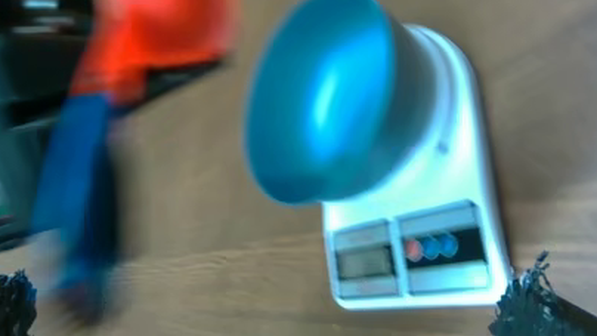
Measured at the fingertips, my distance to the blue bowl @ (x=334, y=119) is 332 millimeters.
From the lens, the scale @ (x=415, y=247) is about 343 millimeters away.
Centering the tool tip on the scale @ (x=415, y=247) calls for a sideways translation of 104 millimeters to the right.
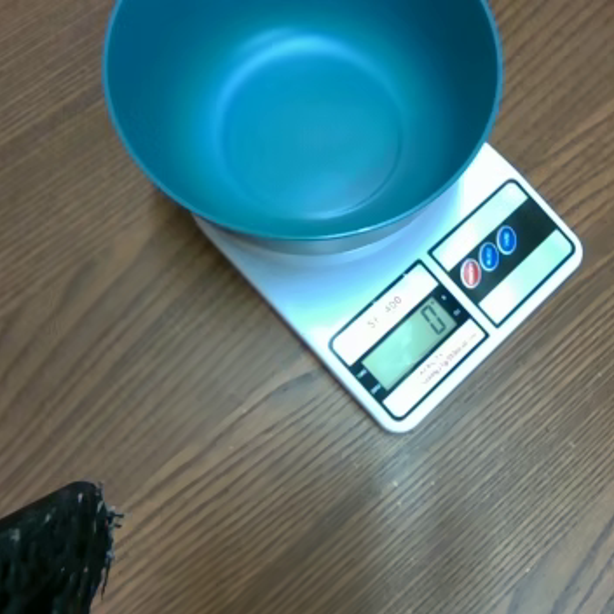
Measured at the fingertips, my distance to the blue bowl @ (x=304, y=107) is 253 millimeters.
From the lens, the white kitchen scale @ (x=405, y=306) is about 298 millimeters away.
Centering the tool tip on the white kitchen scale @ (x=405, y=306) calls for a sideways translation of 10 millimeters to the right.
